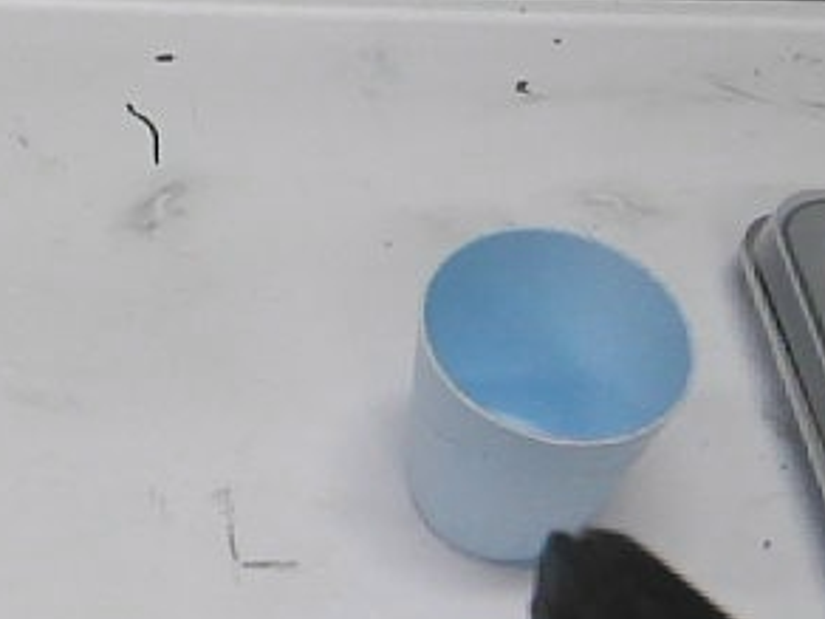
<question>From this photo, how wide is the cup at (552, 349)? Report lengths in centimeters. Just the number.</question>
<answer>7.2</answer>
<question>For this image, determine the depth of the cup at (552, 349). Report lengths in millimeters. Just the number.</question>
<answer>432</answer>
